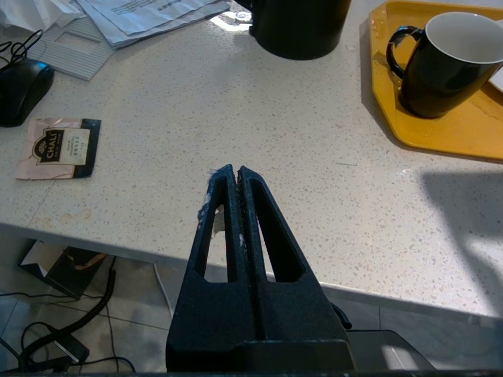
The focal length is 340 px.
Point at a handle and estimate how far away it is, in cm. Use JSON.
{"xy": [412, 30], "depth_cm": 39.9}
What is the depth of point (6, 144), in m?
0.439
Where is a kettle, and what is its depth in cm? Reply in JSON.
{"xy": [298, 25], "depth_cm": 46.1}
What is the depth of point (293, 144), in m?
0.424
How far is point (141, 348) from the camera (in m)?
1.140
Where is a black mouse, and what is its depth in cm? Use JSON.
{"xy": [21, 84], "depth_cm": 45.3}
